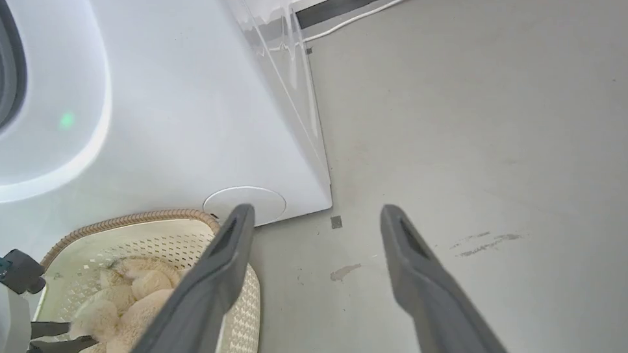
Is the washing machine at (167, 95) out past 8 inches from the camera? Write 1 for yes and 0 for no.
1
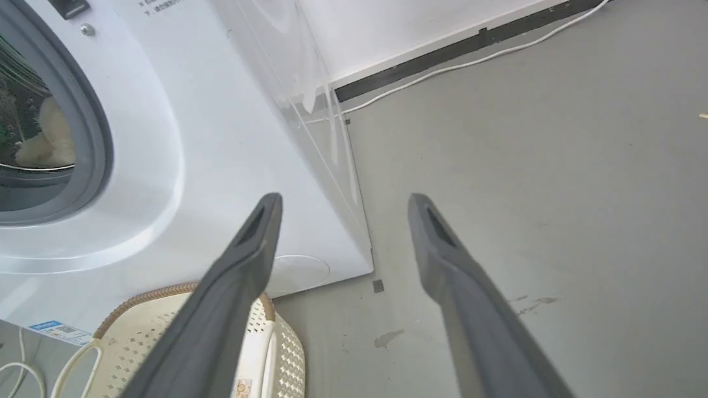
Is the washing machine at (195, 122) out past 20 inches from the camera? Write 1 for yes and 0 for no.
0
